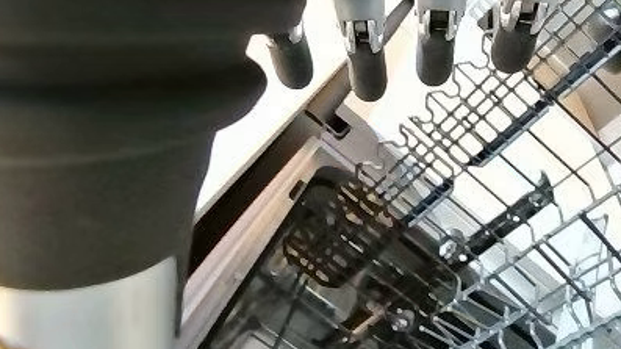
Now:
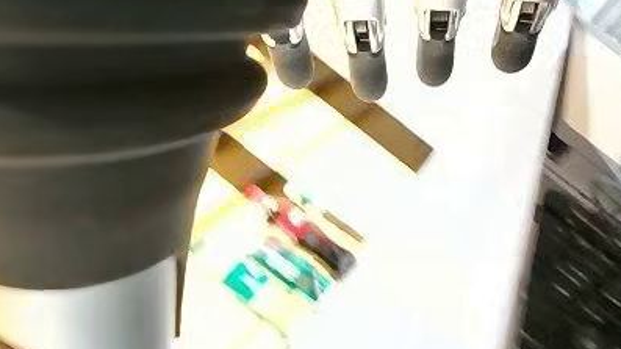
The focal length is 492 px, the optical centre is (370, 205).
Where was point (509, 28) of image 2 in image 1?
on the gripper
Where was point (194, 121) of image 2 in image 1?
on the gripper
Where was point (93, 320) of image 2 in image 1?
on the gripper
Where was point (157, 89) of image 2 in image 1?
on the gripper
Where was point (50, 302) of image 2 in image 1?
on the gripper
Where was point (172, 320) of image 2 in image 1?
on the gripper
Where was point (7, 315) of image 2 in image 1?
on the gripper
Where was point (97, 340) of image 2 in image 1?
on the gripper
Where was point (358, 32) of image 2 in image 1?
on the gripper
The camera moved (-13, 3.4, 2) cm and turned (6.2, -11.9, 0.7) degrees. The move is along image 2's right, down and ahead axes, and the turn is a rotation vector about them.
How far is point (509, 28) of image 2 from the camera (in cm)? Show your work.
Same point in image 1: it moves with the camera, so can't triangulate
Depth ≈ 15.0 cm
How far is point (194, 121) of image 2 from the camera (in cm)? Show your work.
Same point in image 1: it moves with the camera, so can't triangulate
Depth ≈ 5.8 cm
